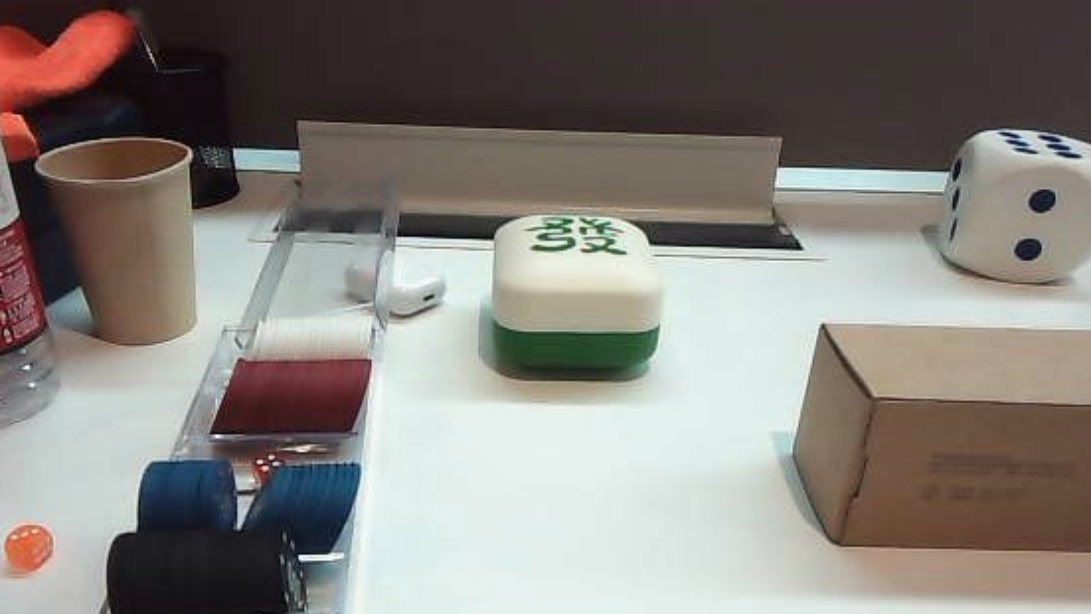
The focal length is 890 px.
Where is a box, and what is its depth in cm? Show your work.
Position in the image: (945, 437)
Endpoints: (962, 546), (967, 329)
Size in pixels = √((967 - 962)² + (546 - 329)²) = 217 px
Physical size ≈ 8.7 cm
Distance from the camera = focal length · physical size / size in pixels = 890 · 8.7 / 217 = 35.7 cm
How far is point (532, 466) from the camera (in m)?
0.390
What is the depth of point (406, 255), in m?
0.594
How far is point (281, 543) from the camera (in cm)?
28.1
